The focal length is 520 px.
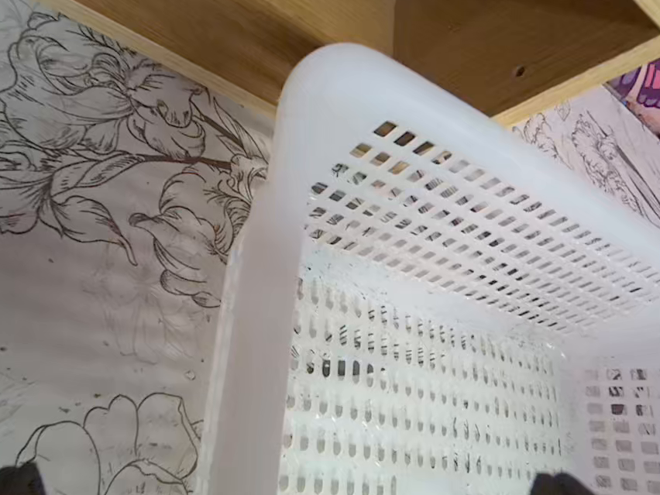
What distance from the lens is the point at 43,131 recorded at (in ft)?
0.678

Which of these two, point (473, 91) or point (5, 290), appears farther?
point (473, 91)

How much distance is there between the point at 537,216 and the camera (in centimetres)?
24.5

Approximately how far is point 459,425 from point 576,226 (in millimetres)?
126

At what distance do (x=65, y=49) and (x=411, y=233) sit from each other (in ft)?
0.577

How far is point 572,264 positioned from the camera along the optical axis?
28.9cm

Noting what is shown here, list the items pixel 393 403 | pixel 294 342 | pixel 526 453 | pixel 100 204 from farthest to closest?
pixel 526 453, pixel 393 403, pixel 294 342, pixel 100 204

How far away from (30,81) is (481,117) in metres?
0.185

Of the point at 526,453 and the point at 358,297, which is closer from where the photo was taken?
the point at 358,297

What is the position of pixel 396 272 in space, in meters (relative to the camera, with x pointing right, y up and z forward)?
(0.033, -0.011, 0.278)

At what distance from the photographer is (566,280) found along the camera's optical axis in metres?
0.306

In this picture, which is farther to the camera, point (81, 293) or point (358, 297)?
point (358, 297)

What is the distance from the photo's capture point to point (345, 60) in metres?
0.162

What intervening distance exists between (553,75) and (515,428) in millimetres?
211

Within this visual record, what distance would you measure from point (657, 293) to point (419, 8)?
212mm

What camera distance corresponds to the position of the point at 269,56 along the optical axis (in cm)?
26.5

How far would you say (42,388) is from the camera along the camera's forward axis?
7.47 inches

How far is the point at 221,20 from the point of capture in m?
0.250

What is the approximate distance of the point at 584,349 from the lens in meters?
0.388

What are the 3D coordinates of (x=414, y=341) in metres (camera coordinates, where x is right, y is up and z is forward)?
(0.046, -0.048, 0.305)

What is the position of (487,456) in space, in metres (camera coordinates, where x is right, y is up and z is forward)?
(0.090, -0.113, 0.322)

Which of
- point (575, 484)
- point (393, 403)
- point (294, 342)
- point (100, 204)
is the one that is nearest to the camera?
point (575, 484)

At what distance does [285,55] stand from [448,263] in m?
0.134
